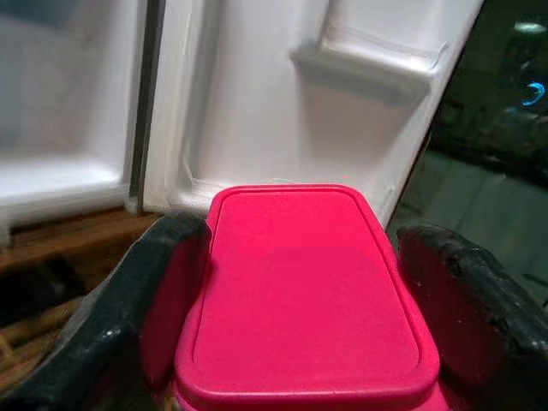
Query: Need the farther of pixel x=247, y=47 and the lidded pink container at pixel x=300, y=291 from the camera. Reply in plain English.
Result: From the camera's viewpoint, the farther of pixel x=247, y=47 and the lidded pink container at pixel x=300, y=291 is pixel x=247, y=47.
Query: How far away does pixel x=252, y=32 sit from the point where this was shot? Reply in plain English.
Result: The image puts pixel x=252, y=32 at a depth of 39.9 cm.
Query: Which is the more distant of pixel x=172, y=378 and pixel x=342, y=242? Reply in plain English.
Result: Measured from the camera, the farther of pixel x=172, y=378 and pixel x=342, y=242 is pixel x=342, y=242.
Query: What's the distance to pixel x=279, y=39 from the camera position? Reply in plain English.
Result: Relative to the camera, pixel x=279, y=39 sits at a depth of 40.1 cm.
Query: Relative to the camera, is pixel x=385, y=33 nearer than pixel x=254, y=372?
Result: no
Query: how far apart the lidded pink container at pixel x=300, y=291 and pixel x=172, y=378
Reply in plain English.
Result: The distance separating the lidded pink container at pixel x=300, y=291 and pixel x=172, y=378 is roughly 3.5 cm.
Query: In the actual world, pixel x=247, y=47 is how far from pixel x=254, y=372? Reply in plain English.
Result: Measured in 3D, the distance from pixel x=247, y=47 to pixel x=254, y=372 is 40.1 cm.
